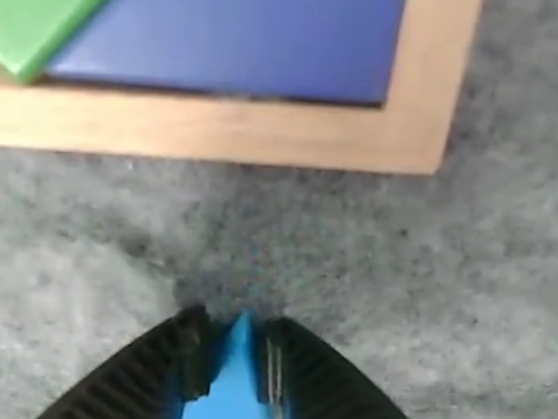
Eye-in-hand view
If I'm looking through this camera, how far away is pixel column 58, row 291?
about 4.5 in
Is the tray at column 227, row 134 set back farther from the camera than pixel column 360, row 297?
no
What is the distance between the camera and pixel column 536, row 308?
about 4.7 in
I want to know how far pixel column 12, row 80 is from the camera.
about 3.5 in
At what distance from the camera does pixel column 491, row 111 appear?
about 3.9 in
